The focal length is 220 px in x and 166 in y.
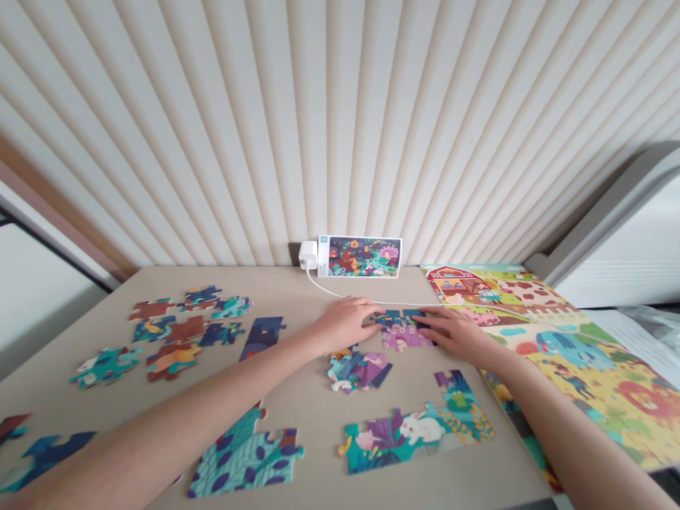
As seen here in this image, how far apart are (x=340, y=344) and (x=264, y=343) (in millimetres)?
123

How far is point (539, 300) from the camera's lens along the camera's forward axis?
16.49 inches

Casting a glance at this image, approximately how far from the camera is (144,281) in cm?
46.9

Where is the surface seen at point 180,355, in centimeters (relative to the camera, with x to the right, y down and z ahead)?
(-21.0, 18.0, 33.3)

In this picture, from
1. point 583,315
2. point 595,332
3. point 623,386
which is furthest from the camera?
point 583,315

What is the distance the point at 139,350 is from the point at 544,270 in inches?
31.62

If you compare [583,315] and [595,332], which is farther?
[583,315]

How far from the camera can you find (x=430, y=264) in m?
0.529

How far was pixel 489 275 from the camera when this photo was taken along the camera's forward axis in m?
0.497

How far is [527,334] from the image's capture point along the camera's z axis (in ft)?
1.142

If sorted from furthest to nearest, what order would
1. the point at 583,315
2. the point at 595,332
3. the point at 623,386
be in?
the point at 583,315
the point at 595,332
the point at 623,386

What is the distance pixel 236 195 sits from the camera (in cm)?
39.1

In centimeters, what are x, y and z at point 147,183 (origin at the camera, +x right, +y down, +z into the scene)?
(-28.0, -14.1, 37.9)

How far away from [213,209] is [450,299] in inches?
19.43

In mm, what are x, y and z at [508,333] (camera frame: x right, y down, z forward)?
(304, 189, 353)

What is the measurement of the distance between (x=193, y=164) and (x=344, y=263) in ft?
1.028

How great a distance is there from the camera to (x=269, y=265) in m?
0.526

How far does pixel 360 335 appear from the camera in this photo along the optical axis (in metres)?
0.323

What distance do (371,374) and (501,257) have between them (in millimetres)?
493

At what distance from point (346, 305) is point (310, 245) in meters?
0.179

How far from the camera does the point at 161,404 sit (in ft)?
0.770

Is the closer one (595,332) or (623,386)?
(623,386)
